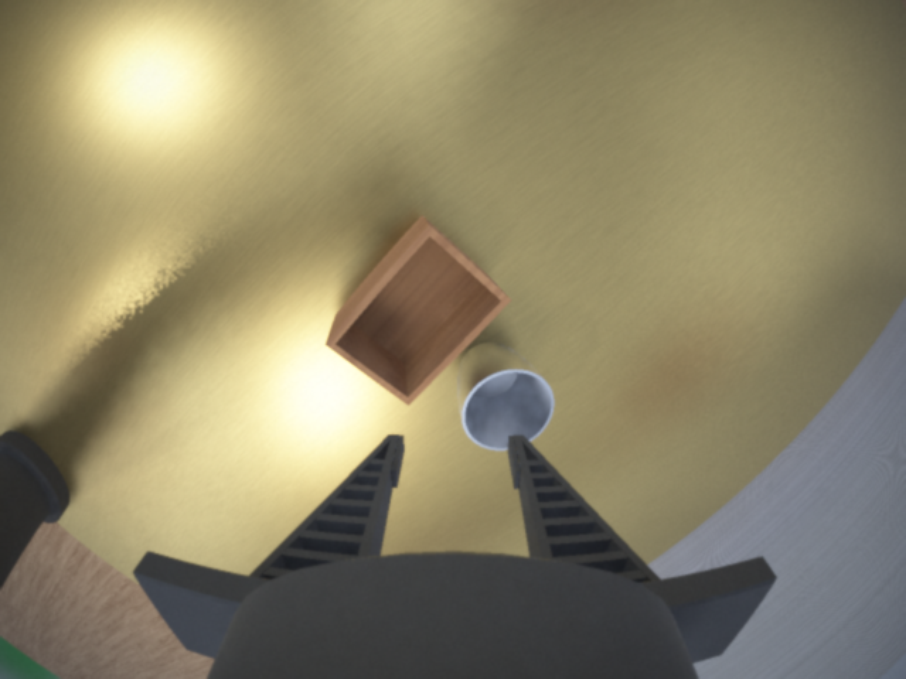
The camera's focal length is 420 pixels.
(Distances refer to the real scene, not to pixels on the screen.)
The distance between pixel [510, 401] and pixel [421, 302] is 3 inches.
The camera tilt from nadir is 24 deg.
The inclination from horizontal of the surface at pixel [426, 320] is 0 deg.
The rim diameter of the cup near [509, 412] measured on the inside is 2 inches.
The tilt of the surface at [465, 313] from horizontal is 90 deg.
